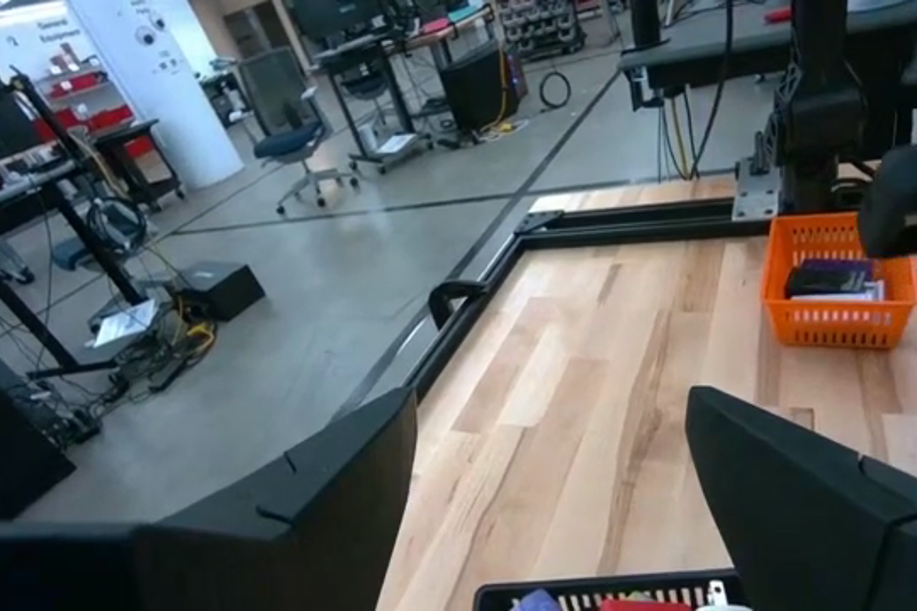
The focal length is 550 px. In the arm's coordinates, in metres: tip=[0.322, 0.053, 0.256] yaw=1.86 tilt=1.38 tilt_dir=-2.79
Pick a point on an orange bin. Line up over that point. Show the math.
Orange bin: at (812, 323)
Spot straight below the gripper: below the image
Error right in the image ≈ 0.186 m
Error up in the image ≈ 0.306 m
Image right, in the arm's axes = (cos(yaw), sin(yaw)) = (cos(1.86), sin(1.86)) = (-0.285, 0.958)
Image up, in the arm's axes = (-sin(yaw), cos(yaw)) = (-0.958, -0.285)
Move = error right × image right + error up × image up = 0.186 × (-0.285, 0.958) + 0.306 × (-0.958, -0.285) = (-0.346, 0.091) m
New position = tip + move = (0.322, 0.053) + (-0.346, 0.091) = (-0.024, 0.144) m
Length of the move = √((-0.346)² + 0.091²) = 0.358 m
Lined up before moving (within 0.02 m)? 0.358 ≥ 0.02, so no
